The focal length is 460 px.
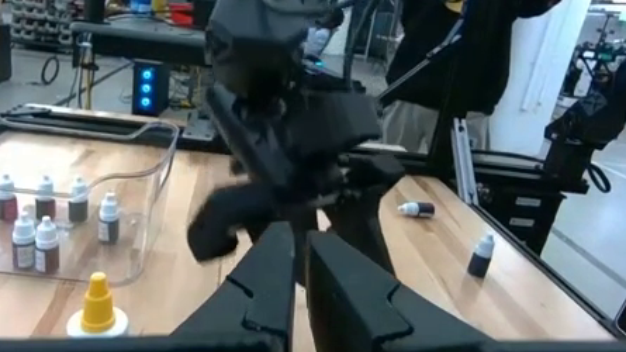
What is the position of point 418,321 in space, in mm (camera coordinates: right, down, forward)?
(14, 20, 65)

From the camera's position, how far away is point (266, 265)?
0.264 feet

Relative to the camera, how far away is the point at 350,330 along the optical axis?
0.07m

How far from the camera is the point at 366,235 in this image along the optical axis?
0.31m

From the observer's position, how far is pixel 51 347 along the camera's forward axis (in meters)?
0.03

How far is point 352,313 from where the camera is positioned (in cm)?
7.0

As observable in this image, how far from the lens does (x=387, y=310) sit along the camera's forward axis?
0.222 ft

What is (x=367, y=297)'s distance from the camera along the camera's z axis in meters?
0.07

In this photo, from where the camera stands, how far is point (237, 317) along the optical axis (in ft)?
0.20

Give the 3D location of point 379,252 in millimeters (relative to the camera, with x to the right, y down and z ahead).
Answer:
(42, 50, 308)

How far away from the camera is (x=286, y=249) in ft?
0.29
